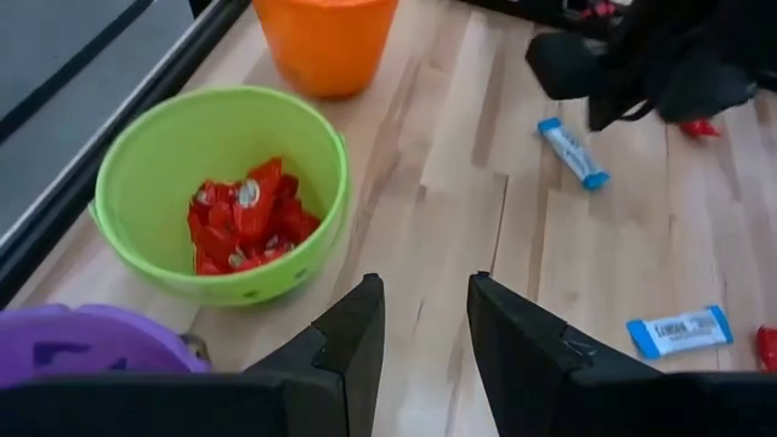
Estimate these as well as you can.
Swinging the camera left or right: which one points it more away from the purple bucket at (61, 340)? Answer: right
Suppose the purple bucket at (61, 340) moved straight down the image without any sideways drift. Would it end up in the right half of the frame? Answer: no
